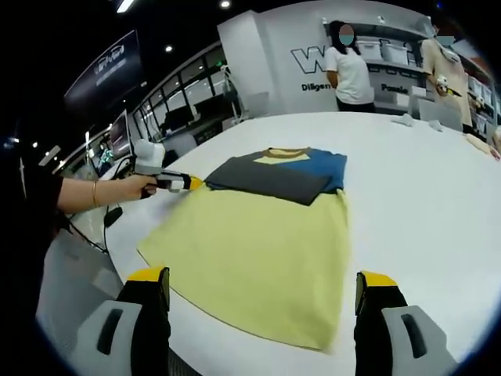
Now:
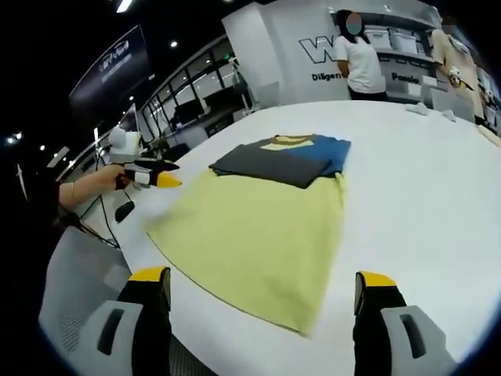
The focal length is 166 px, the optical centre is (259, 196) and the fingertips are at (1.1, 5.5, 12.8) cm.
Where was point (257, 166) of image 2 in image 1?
[255, 181]
